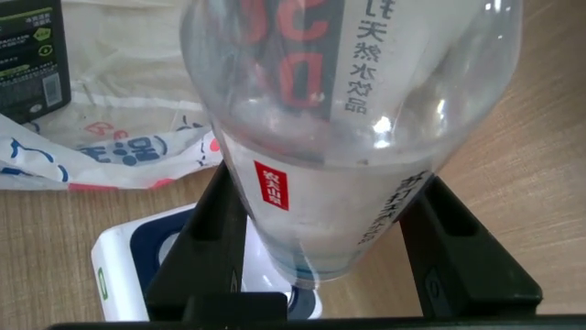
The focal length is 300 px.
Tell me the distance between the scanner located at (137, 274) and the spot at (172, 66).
7.6 inches

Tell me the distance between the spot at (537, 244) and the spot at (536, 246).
0.1 inches

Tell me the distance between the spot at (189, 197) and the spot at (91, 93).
4.6 inches

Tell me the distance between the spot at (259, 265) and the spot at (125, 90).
7.4 inches

